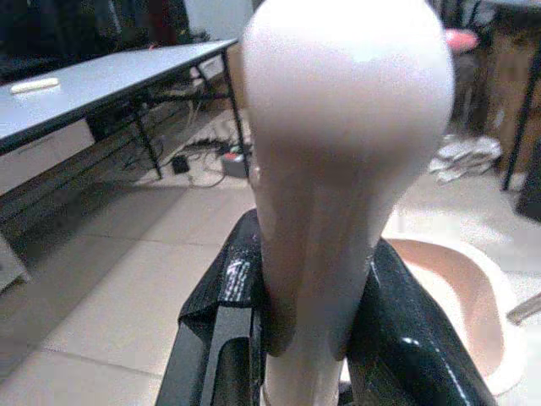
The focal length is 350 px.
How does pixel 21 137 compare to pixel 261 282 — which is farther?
pixel 21 137

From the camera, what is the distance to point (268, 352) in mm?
75

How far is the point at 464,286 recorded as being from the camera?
47.5cm

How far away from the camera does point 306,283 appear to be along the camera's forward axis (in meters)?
0.06

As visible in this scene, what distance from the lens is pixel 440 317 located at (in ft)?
0.20

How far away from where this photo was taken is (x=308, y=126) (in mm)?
57

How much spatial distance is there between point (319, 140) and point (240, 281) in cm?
2.8

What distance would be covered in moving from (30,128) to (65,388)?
615 mm

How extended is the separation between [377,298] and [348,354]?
23 millimetres

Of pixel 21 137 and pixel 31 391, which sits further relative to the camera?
pixel 31 391

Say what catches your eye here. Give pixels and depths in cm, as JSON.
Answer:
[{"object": "broom handle", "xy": [337, 152], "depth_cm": 5.9}]

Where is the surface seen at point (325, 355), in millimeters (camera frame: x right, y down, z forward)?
(11, 33, 74)

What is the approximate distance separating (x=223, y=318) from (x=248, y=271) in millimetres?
10

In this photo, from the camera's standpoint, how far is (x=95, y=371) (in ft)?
2.77

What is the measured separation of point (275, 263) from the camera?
60 millimetres

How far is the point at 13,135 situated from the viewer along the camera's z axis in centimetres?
58.7

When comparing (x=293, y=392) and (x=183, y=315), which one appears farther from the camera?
(x=293, y=392)

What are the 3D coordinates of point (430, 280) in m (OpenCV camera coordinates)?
(0.234, 0.115, 0.519)
